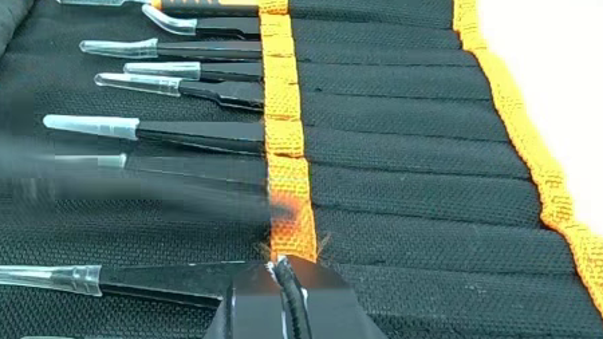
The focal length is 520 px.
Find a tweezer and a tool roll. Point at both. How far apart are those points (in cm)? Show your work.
Tweezer: pixel (245, 95), depth ≈ 16.5 cm
Tool roll: pixel (424, 192), depth ≈ 13.7 cm
Difference across the image ≈ 5.7 cm
Depth difference = 16.5 - 13.7 = 2.8 cm
Distance = √(difference across the image² + depth difference²) = √(5.7² + 2.8²) = 6.4 cm
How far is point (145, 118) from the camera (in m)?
0.162
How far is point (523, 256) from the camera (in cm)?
12.4
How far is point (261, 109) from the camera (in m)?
0.163
